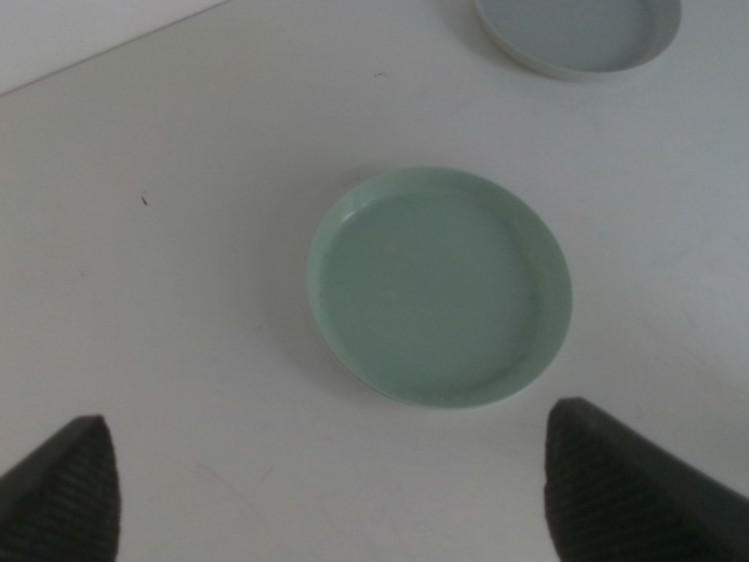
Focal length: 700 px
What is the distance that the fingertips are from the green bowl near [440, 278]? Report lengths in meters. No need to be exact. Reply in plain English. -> The green bowl sits 0.42m from the gripper's fingertips.
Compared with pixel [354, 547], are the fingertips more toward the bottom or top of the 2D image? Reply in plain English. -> The fingertips are nearer the top of the 2D image than pixel [354, 547].
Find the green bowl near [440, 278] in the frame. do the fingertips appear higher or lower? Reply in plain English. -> In the frame, the fingertips appear lower than the green bowl near [440, 278].
